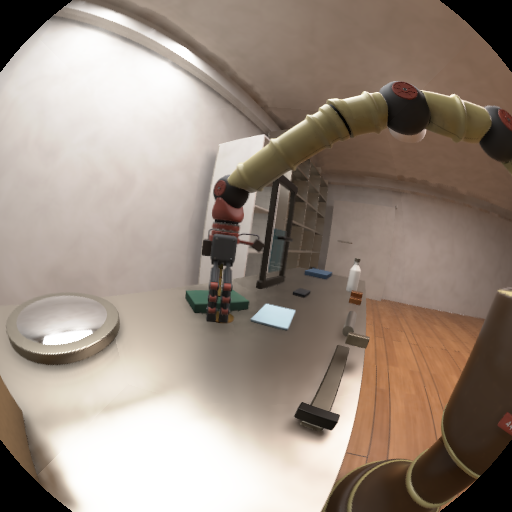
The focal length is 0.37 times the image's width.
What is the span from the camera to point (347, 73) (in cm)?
121.5

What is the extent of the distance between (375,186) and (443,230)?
2.136 m

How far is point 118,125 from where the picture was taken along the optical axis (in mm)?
984

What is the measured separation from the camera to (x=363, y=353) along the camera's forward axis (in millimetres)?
306

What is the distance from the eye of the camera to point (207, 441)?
0.116 meters

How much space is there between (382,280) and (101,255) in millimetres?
4877

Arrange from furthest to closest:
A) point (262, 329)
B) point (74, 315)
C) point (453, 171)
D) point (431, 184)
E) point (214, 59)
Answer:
point (431, 184) > point (453, 171) > point (214, 59) > point (262, 329) > point (74, 315)

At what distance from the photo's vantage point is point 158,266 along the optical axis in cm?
164.6

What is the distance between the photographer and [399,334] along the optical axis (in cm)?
196.5

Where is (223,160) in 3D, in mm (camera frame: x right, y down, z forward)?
(-329, -966, 1735)

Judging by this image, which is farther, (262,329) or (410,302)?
(410,302)

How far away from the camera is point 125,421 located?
0.106 metres

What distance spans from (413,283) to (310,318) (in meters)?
4.776

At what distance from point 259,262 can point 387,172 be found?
12.695ft

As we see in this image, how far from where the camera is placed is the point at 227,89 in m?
1.622

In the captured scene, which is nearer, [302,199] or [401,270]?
[302,199]

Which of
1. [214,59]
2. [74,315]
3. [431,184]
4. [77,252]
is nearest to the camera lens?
[74,315]

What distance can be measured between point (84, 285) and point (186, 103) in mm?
1953

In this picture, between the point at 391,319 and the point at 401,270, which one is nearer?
the point at 391,319

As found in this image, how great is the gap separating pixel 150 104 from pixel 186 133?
1.664 feet

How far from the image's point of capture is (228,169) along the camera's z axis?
66.81 inches

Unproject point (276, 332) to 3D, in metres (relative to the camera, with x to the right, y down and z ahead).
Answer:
(0.044, 0.165, 0.385)

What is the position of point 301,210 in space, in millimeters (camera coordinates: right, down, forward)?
(771, -771, 3091)
